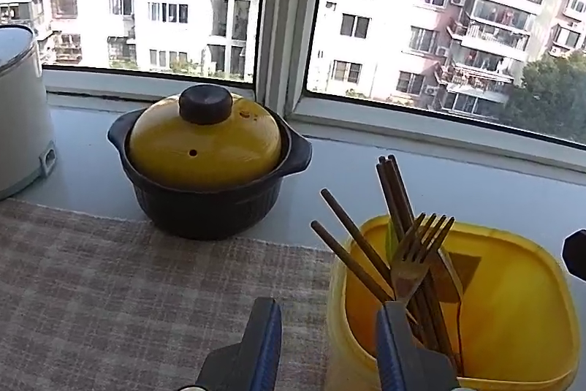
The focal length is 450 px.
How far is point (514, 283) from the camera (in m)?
0.29
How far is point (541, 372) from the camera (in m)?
0.24
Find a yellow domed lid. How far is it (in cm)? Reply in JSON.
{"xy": [207, 138], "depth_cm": 37.9}
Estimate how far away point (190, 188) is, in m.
0.36
